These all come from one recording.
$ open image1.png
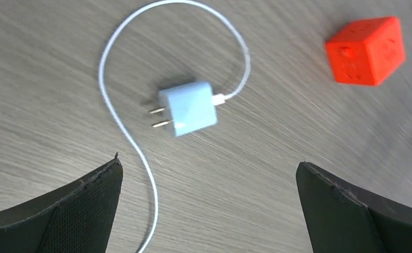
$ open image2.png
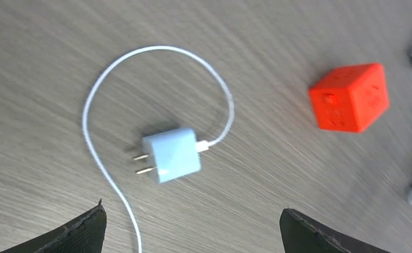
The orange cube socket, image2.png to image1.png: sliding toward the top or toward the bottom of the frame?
toward the top
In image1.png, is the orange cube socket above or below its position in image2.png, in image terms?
above
